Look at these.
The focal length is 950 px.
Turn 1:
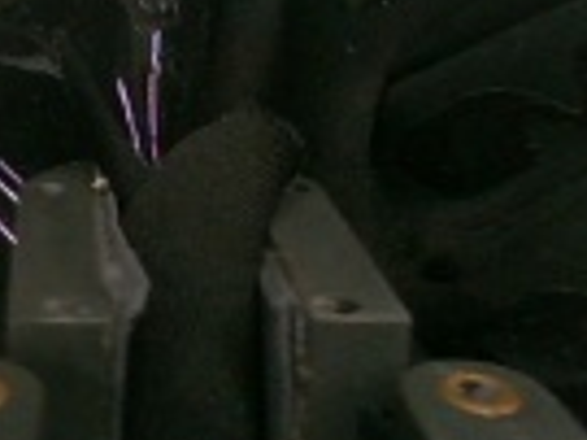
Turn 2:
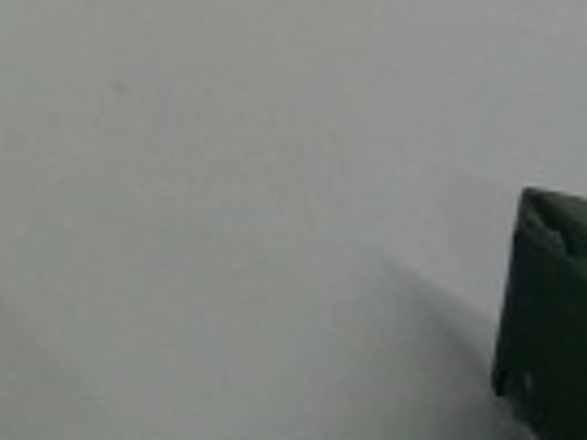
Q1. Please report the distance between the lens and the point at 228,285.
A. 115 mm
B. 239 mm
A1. A

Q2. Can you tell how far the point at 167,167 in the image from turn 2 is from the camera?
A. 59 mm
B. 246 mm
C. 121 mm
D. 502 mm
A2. C

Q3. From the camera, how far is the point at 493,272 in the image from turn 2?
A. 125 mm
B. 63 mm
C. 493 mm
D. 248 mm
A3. A

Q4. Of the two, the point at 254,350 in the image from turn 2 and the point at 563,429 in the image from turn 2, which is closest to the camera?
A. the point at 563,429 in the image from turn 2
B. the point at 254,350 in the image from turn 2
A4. A

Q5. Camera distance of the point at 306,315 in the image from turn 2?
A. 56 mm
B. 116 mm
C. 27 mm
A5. B

